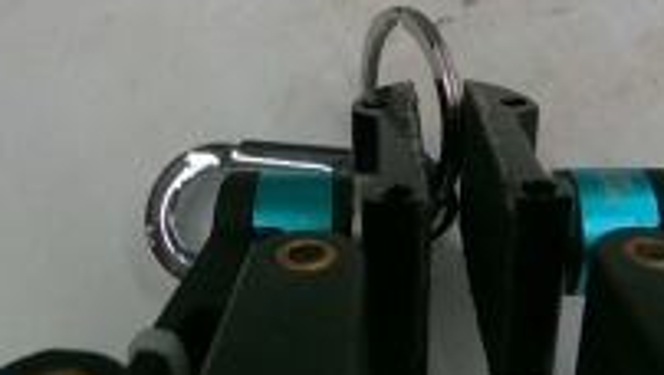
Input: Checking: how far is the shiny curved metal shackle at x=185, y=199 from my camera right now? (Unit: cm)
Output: It's 11.5cm away.
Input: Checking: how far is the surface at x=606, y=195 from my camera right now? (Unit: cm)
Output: It's 8.2cm away.
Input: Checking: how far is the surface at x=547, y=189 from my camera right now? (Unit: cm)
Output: It's 7.8cm away.
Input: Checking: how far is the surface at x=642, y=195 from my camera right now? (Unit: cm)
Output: It's 8.2cm away.
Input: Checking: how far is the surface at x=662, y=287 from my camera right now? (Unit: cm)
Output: It's 6.6cm away.
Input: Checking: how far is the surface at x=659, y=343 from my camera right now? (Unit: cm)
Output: It's 5.9cm away.
